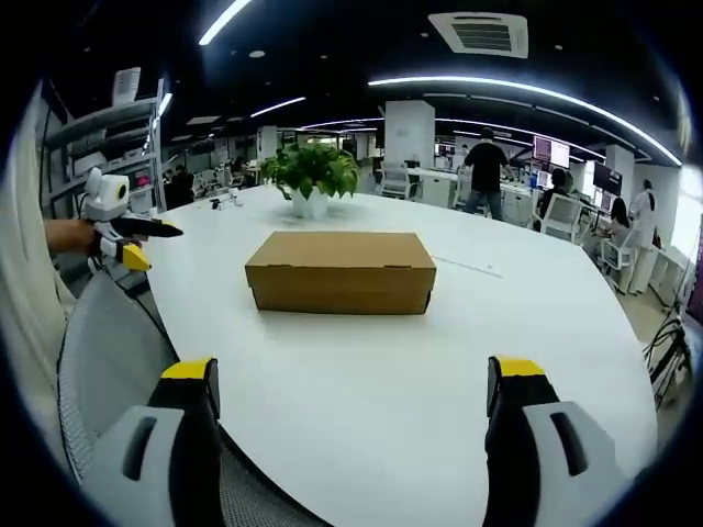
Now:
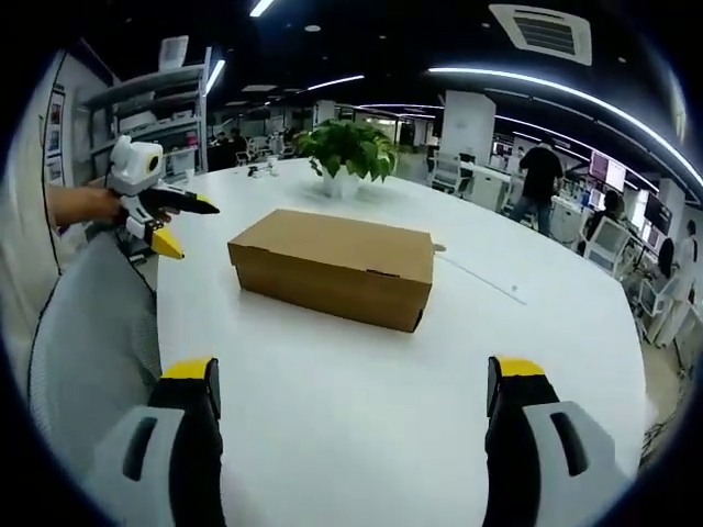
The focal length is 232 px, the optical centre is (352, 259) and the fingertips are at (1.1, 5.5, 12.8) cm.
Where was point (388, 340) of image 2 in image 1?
[402, 325]
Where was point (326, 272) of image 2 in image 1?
[343, 276]
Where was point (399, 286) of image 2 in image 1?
[410, 275]
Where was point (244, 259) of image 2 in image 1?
[262, 278]
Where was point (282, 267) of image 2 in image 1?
[300, 279]
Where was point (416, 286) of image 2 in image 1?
[424, 272]
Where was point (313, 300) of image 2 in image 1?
[327, 304]
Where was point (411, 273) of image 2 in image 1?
[417, 263]
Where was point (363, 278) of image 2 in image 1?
[376, 275]
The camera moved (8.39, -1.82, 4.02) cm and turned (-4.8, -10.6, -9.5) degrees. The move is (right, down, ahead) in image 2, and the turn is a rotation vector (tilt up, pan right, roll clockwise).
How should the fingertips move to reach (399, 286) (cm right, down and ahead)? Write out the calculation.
Same point in image 1: (410, 275)
Lens distortion: small
Without the rotation = (410, 275) rotated by (4.8, 10.6, 9.5) degrees = (456, 270)
Shift in x = 456 - 399 = 57 px
Pixels from centre = 456 - 352 = 104 px
Depth = (focal length × move right - pixels from centre × move ahead) / shift = (232 × 8.39 - 104 × 4.02) / 57 = (1946.48 - 418.08) / 57 = 1528.4 / 57 = 26.8 cm
Right of the camera = (x - centre x) × depth / focal length = (399 - 352) × 26.8 / 232 = 5.4 cm
Down from the camera = (y - centre y) × depth / focal length = (286 - 259) × 26.8 / 232 = 3.1 cm
Offset = (right, down, depth) - fingertips = (5.4, 3.1, 26.8) - (1.1, 5.5, 12.8) = (4.3, -2.4, 14.0) cm
Would the fingertips close on that exact spot? no
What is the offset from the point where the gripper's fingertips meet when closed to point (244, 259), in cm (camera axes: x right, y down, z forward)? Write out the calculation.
Same point in image 1: (262, 278)
Lens distortion: small
Without the rotation = (262, 278) rotated by (4.8, 10.6, 9.5) degrees = (308, 247)
Shift in x = 308 - 244 = 64 px
Pixels from centre = 308 - 352 = -44 px
Depth = (focal length × move right - pixels from centre × move ahead) / shift = (232 × 8.39 - (-44) × 4.02) / 64 = (1946.48 - (-176.88)) / 64 = 2123.36 / 64 = 33.2 cm
Right of the camera ≈ -16.7 cm
Down from the camera ≈ 0.0 cm
Offset = (right, down, depth) - fingertips = (-16.7, 0.0, 33.2) - (1.1, 5.5, 12.8) = (-17.8, -5.5, 20.4) cm
Would the fingertips close on that exact spot? no
